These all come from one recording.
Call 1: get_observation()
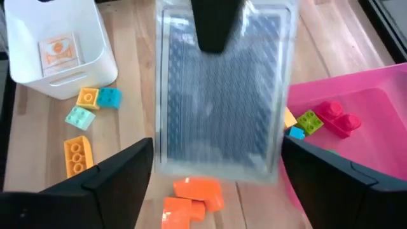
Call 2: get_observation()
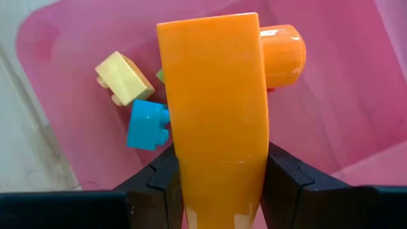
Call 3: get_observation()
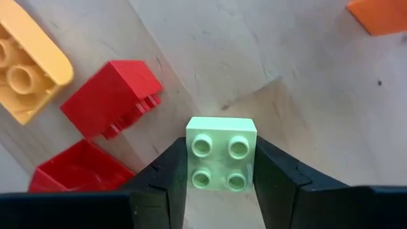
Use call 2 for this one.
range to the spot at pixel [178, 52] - 2.9in
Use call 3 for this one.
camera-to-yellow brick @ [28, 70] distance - 3.7in
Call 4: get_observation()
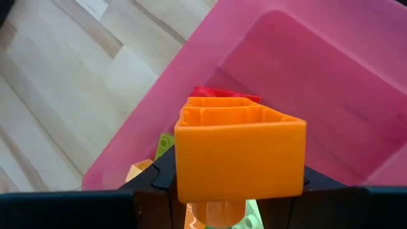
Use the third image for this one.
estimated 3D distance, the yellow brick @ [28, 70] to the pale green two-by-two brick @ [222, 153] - 3.8in
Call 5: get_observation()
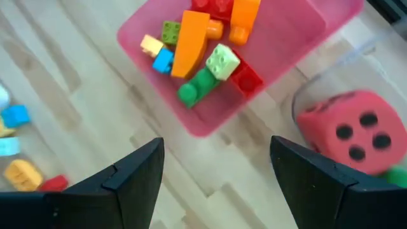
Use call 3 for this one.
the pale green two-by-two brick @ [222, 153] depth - 3.8in
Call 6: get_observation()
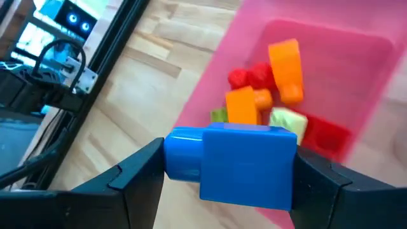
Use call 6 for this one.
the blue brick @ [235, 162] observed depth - 3.4in
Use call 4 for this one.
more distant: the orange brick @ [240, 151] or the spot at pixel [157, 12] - the spot at pixel [157, 12]
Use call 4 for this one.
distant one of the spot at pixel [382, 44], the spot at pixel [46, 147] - the spot at pixel [46, 147]
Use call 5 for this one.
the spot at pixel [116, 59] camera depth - 13.7in
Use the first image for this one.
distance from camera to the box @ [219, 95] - 3.9in
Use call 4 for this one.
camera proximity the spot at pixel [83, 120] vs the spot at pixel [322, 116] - the spot at pixel [322, 116]
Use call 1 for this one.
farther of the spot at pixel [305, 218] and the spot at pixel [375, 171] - the spot at pixel [305, 218]
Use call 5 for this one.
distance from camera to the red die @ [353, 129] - 8.6in
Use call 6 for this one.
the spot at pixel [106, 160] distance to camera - 16.8in
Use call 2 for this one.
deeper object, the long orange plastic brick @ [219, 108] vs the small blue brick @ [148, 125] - the small blue brick
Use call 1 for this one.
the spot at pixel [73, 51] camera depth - 15.2in
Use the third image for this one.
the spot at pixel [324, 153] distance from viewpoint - 4.2in
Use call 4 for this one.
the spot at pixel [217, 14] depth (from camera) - 8.5in
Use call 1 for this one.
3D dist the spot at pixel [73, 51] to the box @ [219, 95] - 15.6in
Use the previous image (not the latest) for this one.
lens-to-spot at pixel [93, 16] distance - 13.9in
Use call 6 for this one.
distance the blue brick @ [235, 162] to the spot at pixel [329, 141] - 7.6in
